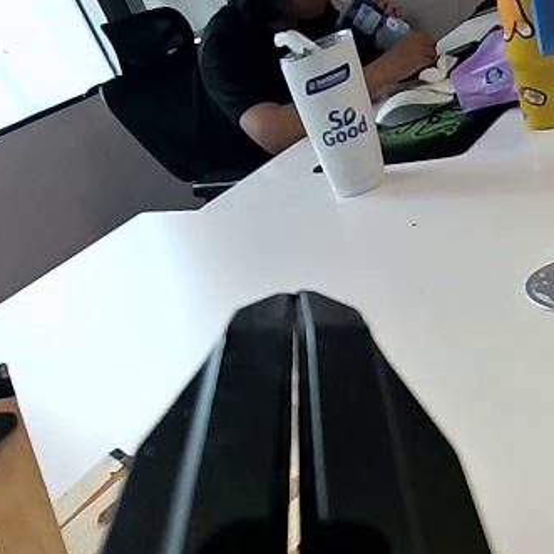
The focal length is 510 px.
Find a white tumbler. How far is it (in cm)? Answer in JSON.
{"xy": [327, 82], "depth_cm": 54.7}
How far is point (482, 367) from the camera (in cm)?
29.1
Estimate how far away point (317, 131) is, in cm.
58.1
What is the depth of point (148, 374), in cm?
42.6
